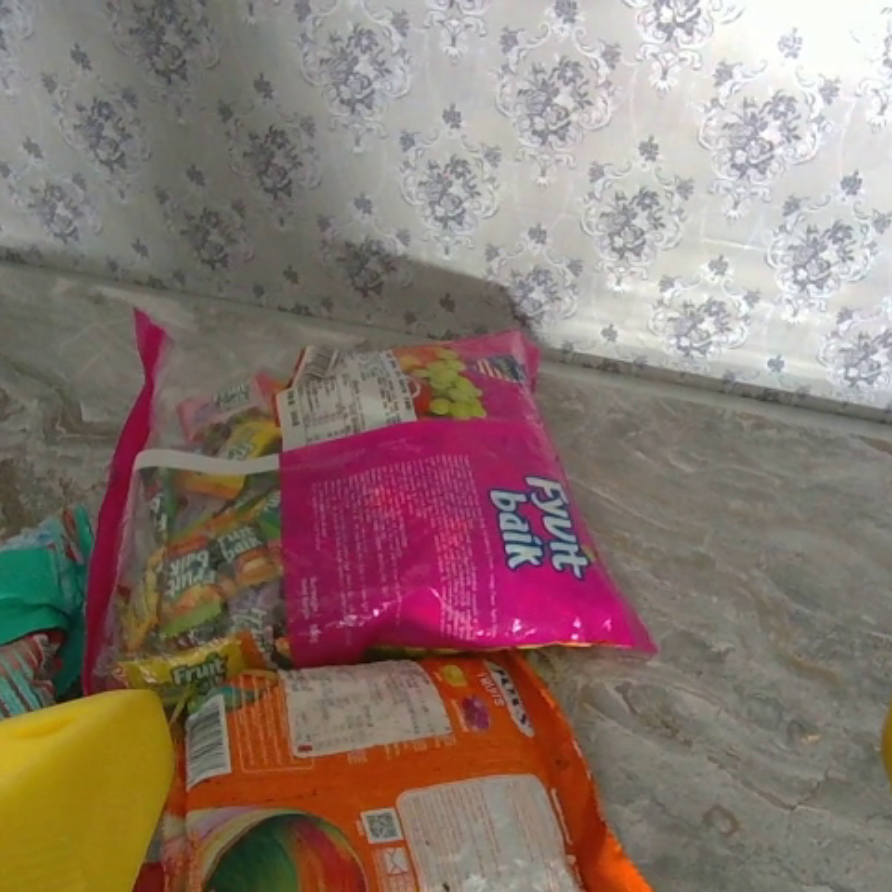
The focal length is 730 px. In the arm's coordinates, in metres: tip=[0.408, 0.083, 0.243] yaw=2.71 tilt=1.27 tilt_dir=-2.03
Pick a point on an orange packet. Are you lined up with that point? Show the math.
Orange packet: at (389, 772)
Where the gripper would land if it went straight down: below the picture
Gap right in the picture ≈ -0.034 m
Gap up in the picture ≈ 0.065 m
Picture right, in the arm's axes = (cos(yaw), sin(yaw)) = (cos(2.71), sin(2.71)) = (-0.908, 0.418)
Picture up, in the arm's axes = (-sin(yaw), cos(yaw)) = (-0.418, -0.908)
Move = gap right × picture right + gap up × picture up = -0.034 × (-0.908, 0.418) + 0.065 × (-0.418, -0.908) = (0.004, -0.073) m
Target = tip + move = (0.408, 0.083) + (0.004, -0.073) = (0.412, 0.010) m
Distance to move = √(0.004² + (-0.073)²) = 0.073 m
Lined up (within 0.02 m)? 0.073 ≥ 0.02, so no
